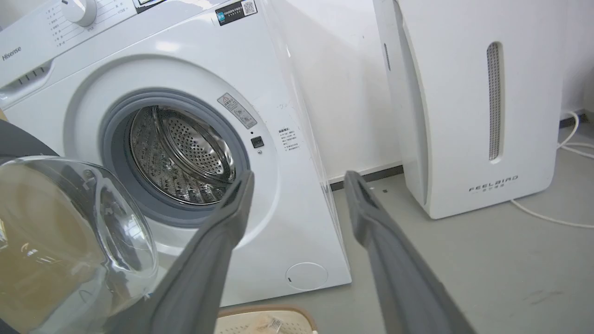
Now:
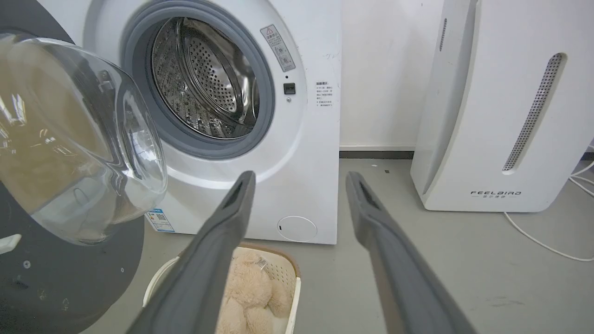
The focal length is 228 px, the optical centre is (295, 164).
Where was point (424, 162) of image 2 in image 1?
[414, 172]
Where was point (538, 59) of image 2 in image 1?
[477, 53]
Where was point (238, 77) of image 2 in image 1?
[218, 141]
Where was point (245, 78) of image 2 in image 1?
[223, 141]
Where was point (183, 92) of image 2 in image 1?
[169, 168]
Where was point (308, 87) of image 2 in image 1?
[273, 137]
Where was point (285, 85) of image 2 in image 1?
[252, 140]
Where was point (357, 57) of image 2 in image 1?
[321, 96]
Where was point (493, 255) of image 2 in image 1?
[515, 248]
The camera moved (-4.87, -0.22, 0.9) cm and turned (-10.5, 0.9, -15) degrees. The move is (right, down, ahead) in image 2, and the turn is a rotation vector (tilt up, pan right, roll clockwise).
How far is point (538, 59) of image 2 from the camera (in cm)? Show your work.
Match in image 1: (477, 53)
Lens distortion: too large to triangulate
Estimated depth: about 45.4 cm
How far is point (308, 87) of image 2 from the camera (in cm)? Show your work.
Match in image 1: (273, 137)
Lens distortion: small
With the camera's turn undone = (273, 137) rotated by (10.5, -0.9, 15) degrees = (282, 88)
Shift in x = 282 - 308 = -26 px
Pixels from centre = 282 - 295 = -13 px
Depth = (focal length * move right - pixels from centre * move ahead) / shift = (228 * (-4.87) - (-13) * 0.9) / (-26) = (-1110.36 - (-11.7)) / (-26) = -1098.66 / (-26) = 42.3 cm
